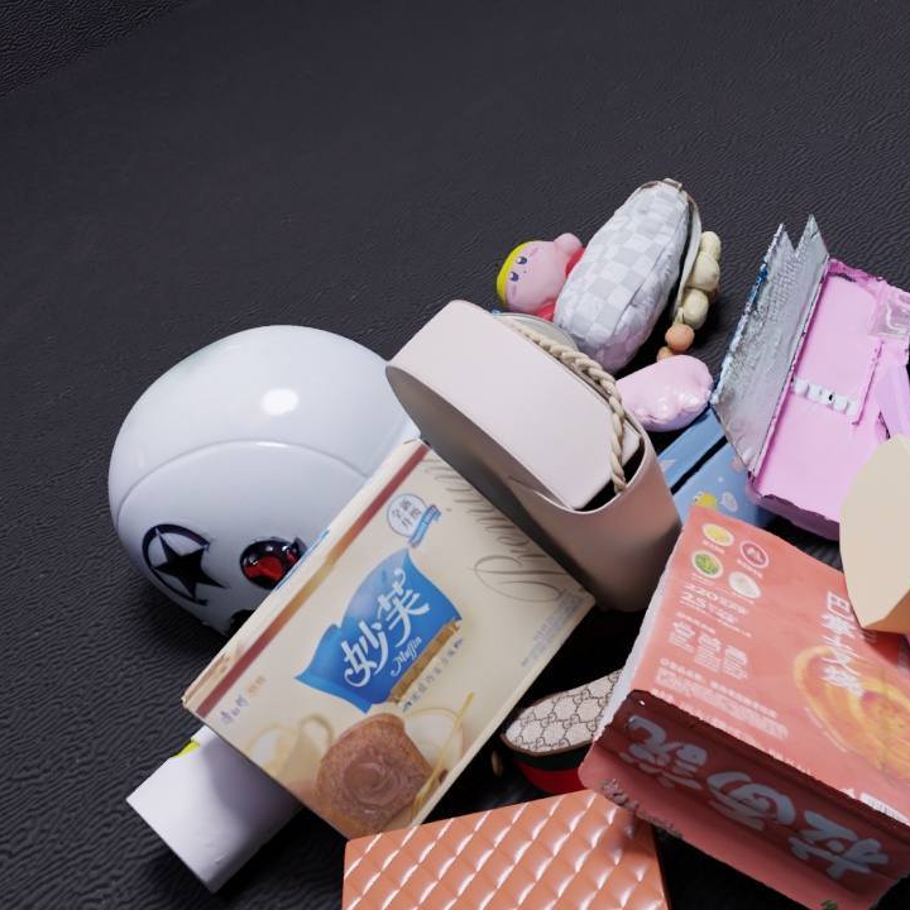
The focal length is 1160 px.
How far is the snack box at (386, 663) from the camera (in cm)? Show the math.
Opposite edges: (508, 519), (279, 786)
Physical size ~ 21.3 cm
Size in pixels = sqrt((508 - 279)**2 + (786 - 519)**2) = 352 px
Distance = focal length * physical size / size in pixels = 1160 * 21.3 / 352 = 70.2 cm
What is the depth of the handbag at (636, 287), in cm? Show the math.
Opposite edges: (694, 199), (576, 341)
Physical size ~ 15.9 cm
Size in pixels = sqrt((694 - 576)**2 + (341 - 199)**2) = 185 px
Distance = focal length * physical size / size in pixels = 1160 * 15.9 / 185 = 99.7 cm
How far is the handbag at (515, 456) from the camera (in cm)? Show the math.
Opposite edges: (423, 326), (670, 556)
Physical size ~ 21.8 cm
Size in pixels = sqrt((670 - 423)**2 + (556 - 326)**2) = 338 px
Distance = focal length * physical size / size in pixels = 1160 * 21.8 / 338 = 74.8 cm
